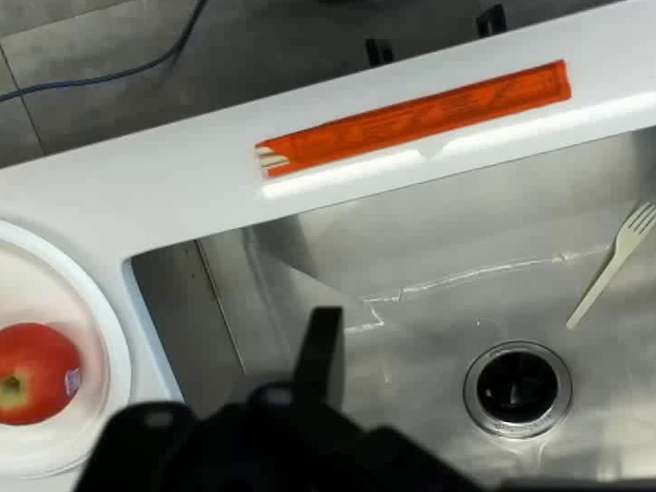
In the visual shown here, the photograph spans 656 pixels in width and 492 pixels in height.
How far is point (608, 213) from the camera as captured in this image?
629 mm

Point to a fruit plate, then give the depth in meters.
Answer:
(109, 337), 0.530 meters

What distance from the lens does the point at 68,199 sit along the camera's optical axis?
0.509 meters

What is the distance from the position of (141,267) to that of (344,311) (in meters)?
0.227

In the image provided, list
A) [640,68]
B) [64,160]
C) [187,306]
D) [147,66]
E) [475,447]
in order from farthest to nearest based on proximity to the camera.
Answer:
[147,66]
[475,447]
[187,306]
[64,160]
[640,68]

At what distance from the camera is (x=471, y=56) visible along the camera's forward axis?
17.42 inches

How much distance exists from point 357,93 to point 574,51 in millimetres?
146

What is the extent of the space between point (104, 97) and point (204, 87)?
0.652ft

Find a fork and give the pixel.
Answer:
(615, 260)

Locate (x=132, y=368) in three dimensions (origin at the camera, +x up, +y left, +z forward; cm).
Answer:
(-9.8, 15.4, 54.7)

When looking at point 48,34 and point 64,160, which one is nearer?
point 64,160

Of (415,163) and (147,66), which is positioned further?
(147,66)

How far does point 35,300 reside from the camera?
1.757 ft

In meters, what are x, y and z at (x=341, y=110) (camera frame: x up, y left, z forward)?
(0.092, -0.010, 0.464)

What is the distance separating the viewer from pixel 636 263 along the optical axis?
64.0 cm

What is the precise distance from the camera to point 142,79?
1331 mm

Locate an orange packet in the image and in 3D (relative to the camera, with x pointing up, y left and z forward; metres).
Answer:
[418, 118], at (0.087, -0.062, 0.457)

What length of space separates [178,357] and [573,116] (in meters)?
0.370

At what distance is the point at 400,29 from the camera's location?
1.226m

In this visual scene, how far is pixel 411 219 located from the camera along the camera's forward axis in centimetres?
65.8
